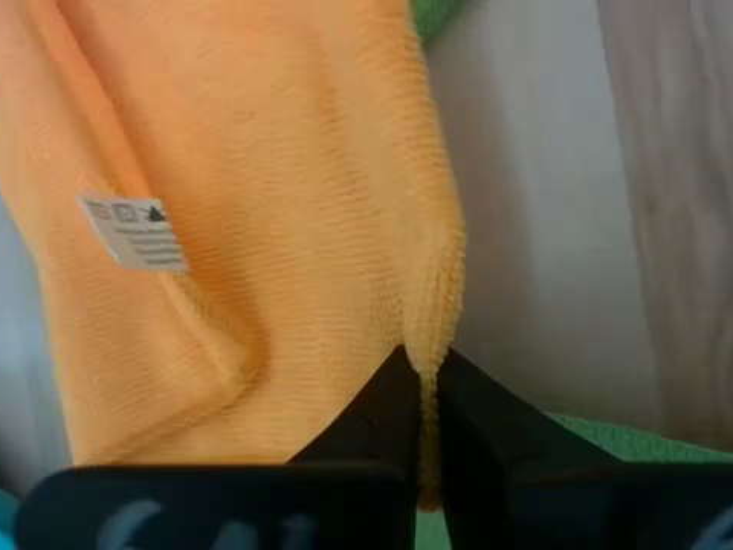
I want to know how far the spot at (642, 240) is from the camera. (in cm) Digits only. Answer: 10.2
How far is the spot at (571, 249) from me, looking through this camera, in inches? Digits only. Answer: 4.3
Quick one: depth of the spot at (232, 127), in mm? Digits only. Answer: 133
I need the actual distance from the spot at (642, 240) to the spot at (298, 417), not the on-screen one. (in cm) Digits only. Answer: 9.2
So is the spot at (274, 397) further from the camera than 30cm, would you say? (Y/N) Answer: N
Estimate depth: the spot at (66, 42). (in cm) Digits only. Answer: 14.7
